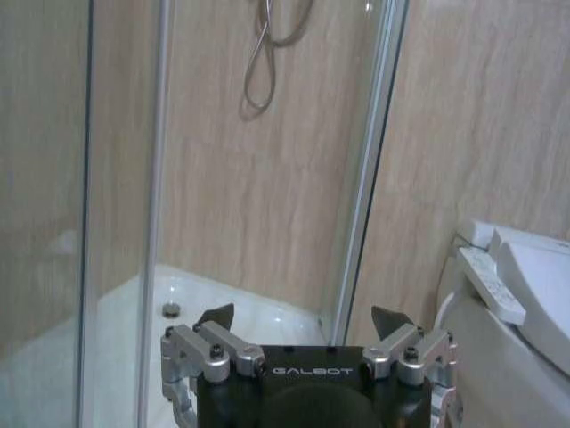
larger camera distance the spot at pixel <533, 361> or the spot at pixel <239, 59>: the spot at pixel <239, 59>
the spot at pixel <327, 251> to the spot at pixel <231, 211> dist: 43 centimeters
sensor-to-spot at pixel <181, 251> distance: 131 centimeters
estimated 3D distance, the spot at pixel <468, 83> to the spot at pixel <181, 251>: 130 centimeters
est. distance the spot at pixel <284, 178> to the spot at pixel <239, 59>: 41 centimeters
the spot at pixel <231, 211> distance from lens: 127 centimeters
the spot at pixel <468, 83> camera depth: 111 centimeters
